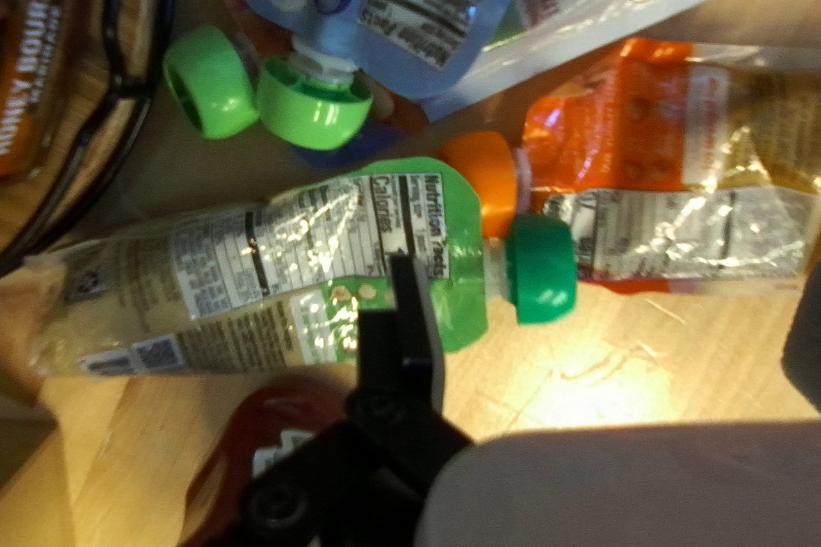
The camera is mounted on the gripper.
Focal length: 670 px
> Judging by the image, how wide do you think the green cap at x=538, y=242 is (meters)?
My estimate is 0.018 meters.
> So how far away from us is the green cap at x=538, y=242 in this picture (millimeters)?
Its depth is about 186 millimeters.
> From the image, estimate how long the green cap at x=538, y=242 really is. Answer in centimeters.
It comes to about 3.0 centimeters.
